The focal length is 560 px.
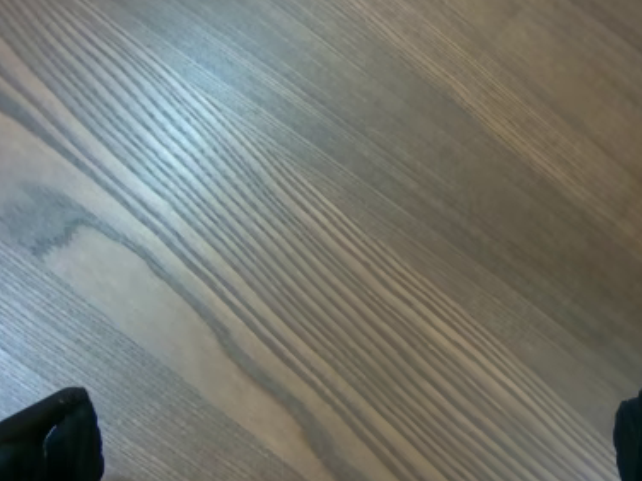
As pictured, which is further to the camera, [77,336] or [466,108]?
[466,108]

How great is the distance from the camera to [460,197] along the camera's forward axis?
1.296ft

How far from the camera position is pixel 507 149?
403 millimetres

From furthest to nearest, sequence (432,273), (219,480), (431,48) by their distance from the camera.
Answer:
(431,48), (432,273), (219,480)

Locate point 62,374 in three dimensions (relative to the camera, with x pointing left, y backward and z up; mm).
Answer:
(159, -358, -83)

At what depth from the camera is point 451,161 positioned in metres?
0.399

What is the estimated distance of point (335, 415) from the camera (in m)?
0.367

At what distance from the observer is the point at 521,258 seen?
392 millimetres

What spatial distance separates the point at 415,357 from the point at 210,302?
0.465 feet

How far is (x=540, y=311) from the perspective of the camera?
1.272ft

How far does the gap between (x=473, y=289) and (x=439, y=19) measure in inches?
8.16

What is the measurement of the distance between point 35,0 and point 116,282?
205 mm

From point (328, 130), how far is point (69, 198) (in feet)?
0.584

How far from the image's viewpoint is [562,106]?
41.2 centimetres

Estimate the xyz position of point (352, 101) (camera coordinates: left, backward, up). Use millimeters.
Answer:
(-24, -399, 101)

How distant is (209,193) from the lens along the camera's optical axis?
0.382 m

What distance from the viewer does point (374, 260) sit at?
0.384m

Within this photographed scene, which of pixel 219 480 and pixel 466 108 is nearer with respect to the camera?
pixel 219 480

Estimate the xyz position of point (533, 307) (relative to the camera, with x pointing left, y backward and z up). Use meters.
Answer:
(-0.153, -0.388, -0.048)

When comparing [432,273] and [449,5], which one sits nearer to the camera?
[432,273]

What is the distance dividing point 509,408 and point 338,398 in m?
0.119

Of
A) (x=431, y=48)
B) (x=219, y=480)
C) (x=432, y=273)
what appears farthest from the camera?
(x=431, y=48)

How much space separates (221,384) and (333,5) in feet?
0.922
